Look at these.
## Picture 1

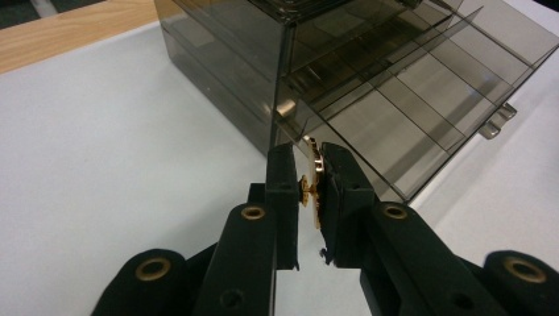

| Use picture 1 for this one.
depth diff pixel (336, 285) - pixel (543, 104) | -10.3 centimeters. |
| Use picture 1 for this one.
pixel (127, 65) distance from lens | 24.0 centimeters. |
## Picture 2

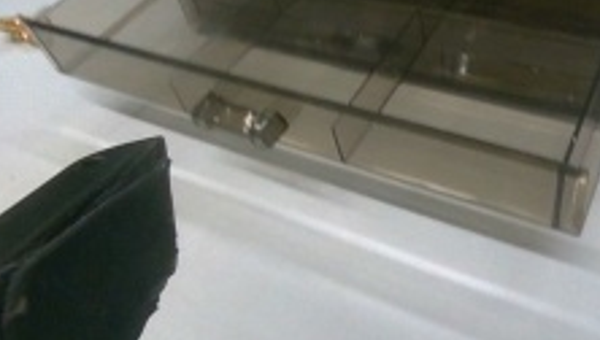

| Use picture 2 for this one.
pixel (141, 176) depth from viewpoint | 8.0 centimeters. |
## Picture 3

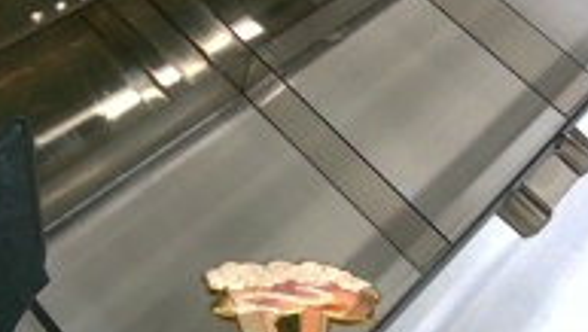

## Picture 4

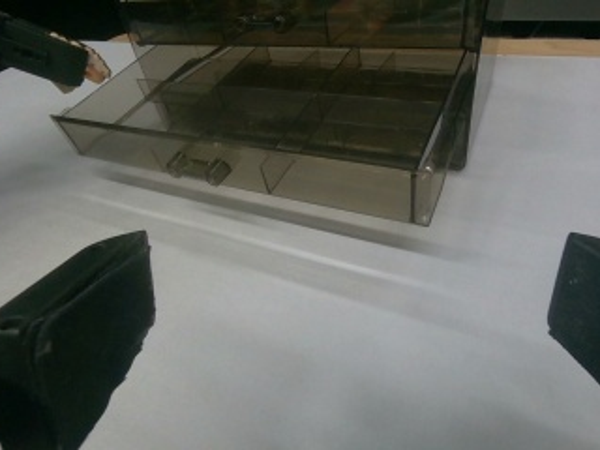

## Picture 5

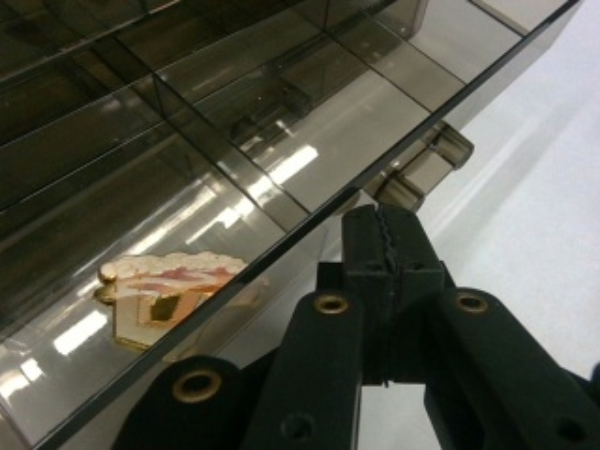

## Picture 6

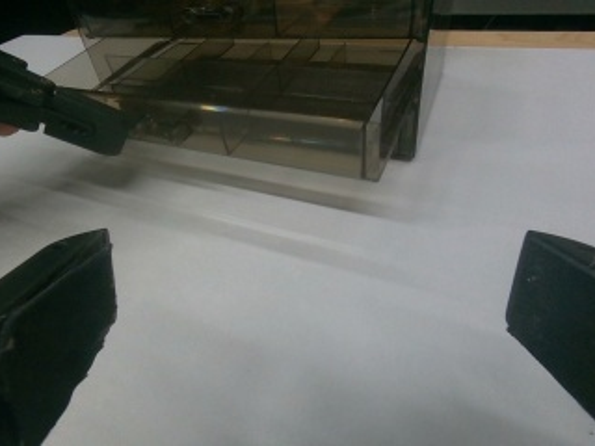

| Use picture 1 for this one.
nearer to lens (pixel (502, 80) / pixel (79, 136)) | Pixel (79, 136). |
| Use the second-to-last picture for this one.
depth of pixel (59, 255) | 13.5 centimeters. |
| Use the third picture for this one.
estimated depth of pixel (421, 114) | 22.3 centimeters. |
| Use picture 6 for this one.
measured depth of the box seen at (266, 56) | 23.6 centimeters. |
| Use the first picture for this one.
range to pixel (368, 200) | 7.6 centimeters. |
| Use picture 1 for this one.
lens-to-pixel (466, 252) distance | 17.8 centimeters. |
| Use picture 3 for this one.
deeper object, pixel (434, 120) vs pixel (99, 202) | Pixel (434, 120). |
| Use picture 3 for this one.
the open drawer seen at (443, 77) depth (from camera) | 23.2 centimeters. |
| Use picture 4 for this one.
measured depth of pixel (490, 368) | 15.1 centimeters. |
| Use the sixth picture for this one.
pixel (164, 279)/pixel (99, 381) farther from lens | Pixel (164, 279). |
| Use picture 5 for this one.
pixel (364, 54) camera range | 19.8 centimeters. |
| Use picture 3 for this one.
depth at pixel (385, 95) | 22.4 centimeters. |
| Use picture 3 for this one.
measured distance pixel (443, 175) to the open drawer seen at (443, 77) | 4.1 centimeters. |
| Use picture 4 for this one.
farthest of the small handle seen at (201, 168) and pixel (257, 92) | Pixel (257, 92). |
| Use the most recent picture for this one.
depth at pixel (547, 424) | 13.6 centimeters. |
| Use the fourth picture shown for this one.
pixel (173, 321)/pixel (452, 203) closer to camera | Pixel (173, 321). |
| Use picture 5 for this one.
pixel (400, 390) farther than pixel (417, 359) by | 6.0 centimeters. |
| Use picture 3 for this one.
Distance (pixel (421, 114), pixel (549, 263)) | 6.2 centimeters. |
